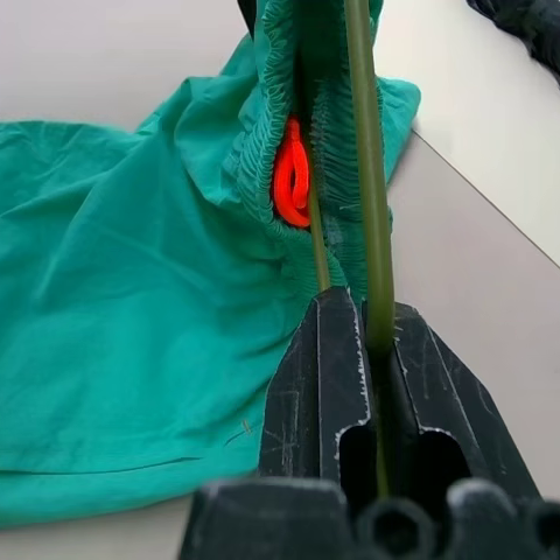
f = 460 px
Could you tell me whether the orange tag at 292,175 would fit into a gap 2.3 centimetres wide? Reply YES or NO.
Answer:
YES
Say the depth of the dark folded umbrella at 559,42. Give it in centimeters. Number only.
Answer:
49.9
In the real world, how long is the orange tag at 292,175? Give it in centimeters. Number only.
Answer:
3.1
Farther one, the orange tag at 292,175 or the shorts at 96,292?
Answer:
shorts
